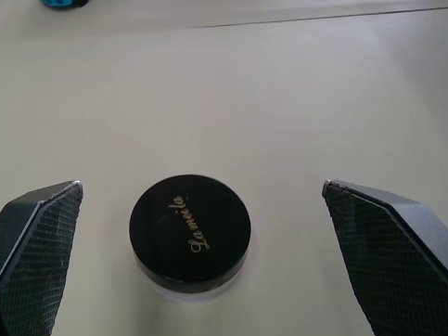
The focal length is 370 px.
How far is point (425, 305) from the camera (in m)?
0.063
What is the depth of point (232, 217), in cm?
15.4
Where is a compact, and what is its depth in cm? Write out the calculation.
Location: (190, 225)
Edge pixels: (130, 234), (249, 234)
Apparent span = 249 - 130 = 119 px
True span ≈ 4.9 cm
Distance from the camera = focal length × true span / apparent span = 370 × 4.9 / 119 = 15.2 cm
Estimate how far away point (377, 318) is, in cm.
7.6
